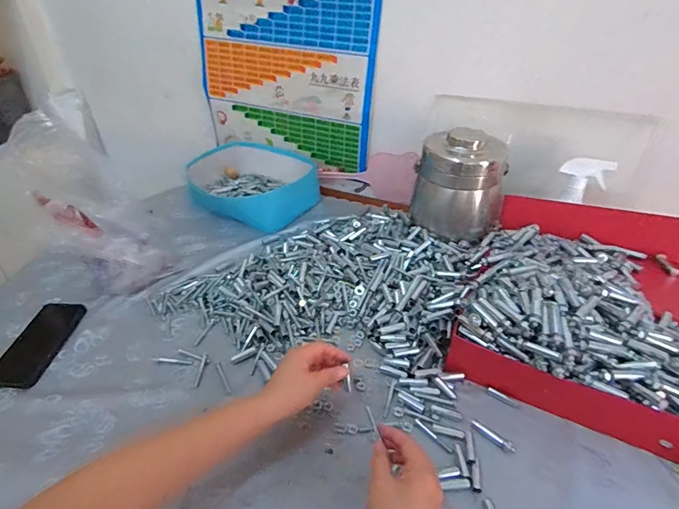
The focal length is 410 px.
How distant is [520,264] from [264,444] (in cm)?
46.6

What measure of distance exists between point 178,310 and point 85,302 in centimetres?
18.6

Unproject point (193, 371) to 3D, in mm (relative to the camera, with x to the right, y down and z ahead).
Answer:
(-219, 175, 597)

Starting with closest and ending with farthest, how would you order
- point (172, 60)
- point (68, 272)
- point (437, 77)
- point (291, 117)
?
point (68, 272) → point (437, 77) → point (291, 117) → point (172, 60)

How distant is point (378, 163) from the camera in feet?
3.327

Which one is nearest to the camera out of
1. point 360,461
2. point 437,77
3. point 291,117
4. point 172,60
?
point 360,461

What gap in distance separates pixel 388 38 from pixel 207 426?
0.804 meters

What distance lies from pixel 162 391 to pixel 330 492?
0.911 feet

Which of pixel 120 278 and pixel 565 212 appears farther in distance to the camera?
pixel 565 212

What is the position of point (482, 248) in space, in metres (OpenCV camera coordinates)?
(0.259, -0.011, 0.764)

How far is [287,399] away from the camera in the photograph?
0.464 meters

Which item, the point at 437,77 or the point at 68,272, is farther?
the point at 437,77

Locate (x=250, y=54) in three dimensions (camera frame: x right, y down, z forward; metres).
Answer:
(-0.218, -0.484, 0.976)

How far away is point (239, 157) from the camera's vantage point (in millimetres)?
1086

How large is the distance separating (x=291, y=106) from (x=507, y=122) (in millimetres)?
498

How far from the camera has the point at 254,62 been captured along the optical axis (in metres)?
0.978

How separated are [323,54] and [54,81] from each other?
2.980 feet

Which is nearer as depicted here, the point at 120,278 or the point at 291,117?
the point at 120,278

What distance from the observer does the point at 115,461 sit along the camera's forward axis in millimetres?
355

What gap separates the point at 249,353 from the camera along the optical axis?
621mm

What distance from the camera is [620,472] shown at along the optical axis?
1.649 feet

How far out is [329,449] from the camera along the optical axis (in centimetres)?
51.6

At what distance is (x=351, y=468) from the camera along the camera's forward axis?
496mm
